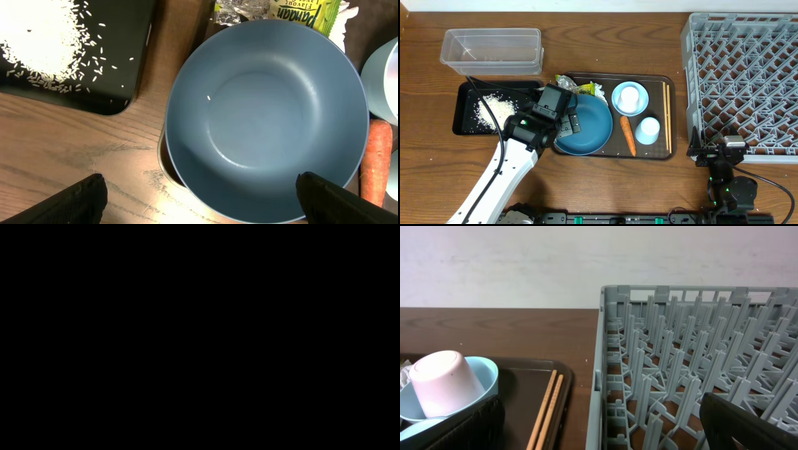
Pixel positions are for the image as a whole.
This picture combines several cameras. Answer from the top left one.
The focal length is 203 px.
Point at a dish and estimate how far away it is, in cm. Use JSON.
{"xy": [267, 118], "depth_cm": 24.3}
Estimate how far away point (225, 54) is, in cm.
22.0
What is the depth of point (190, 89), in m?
0.21
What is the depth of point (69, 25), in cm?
23.0
